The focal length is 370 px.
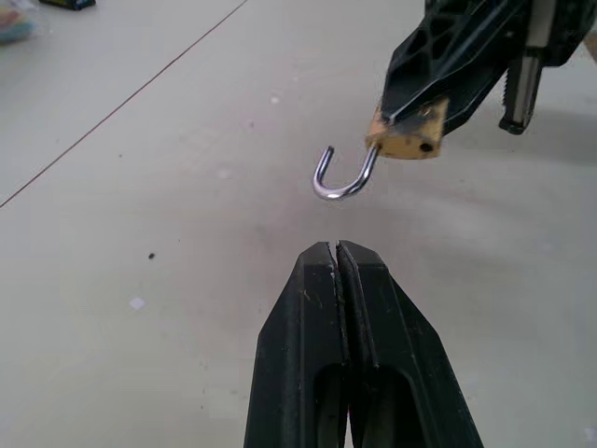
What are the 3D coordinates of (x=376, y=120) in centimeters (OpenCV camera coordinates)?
(2.6, -3.4, 12.1)

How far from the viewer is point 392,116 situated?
11.5 centimetres

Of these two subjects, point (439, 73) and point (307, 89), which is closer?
point (439, 73)

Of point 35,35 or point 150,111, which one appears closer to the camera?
point 150,111

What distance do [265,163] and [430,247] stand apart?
109 millimetres

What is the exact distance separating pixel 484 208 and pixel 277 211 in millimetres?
121

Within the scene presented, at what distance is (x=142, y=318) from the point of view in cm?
15.7

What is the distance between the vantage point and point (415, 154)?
0.117 m

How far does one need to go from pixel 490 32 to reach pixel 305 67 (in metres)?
0.223

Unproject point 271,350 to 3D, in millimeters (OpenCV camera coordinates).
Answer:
(-5, 21, 63)

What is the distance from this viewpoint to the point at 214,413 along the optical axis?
0.133 meters

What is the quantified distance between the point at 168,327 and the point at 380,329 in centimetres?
11.8

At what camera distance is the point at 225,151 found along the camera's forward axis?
0.235 m

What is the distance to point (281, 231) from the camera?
0.194 meters

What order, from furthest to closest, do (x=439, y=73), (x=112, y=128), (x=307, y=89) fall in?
1. (x=307, y=89)
2. (x=112, y=128)
3. (x=439, y=73)

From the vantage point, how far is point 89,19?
0.350 metres

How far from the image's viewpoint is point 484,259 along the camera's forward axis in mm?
190

